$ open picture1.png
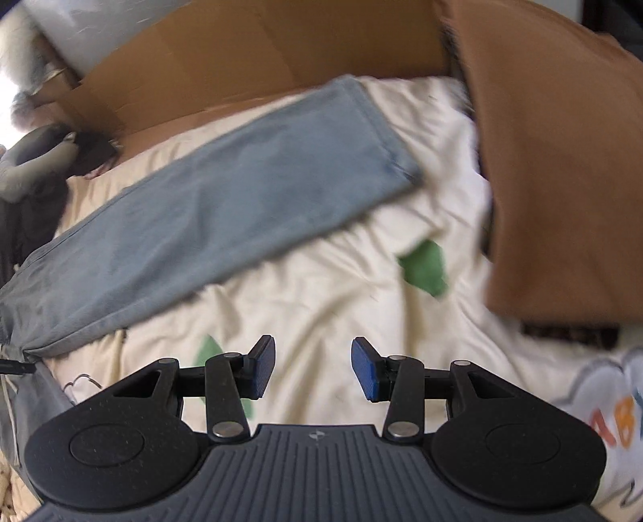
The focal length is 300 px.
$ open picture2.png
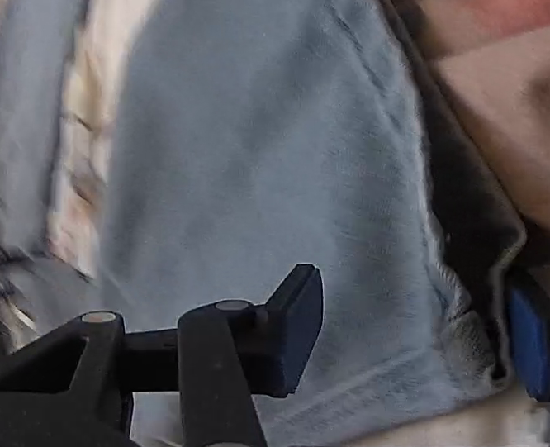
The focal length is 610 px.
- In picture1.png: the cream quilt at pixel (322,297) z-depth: 23.4 centimeters.
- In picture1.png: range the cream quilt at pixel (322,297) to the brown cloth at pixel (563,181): 19.5 centimeters.
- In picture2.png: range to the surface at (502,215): 13.4 centimeters.
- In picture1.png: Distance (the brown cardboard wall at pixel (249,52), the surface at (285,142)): 20.0 centimeters.
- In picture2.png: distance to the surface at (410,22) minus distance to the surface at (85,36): -27.2 centimeters.
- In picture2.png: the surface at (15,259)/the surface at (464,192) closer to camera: The surface at (464,192).
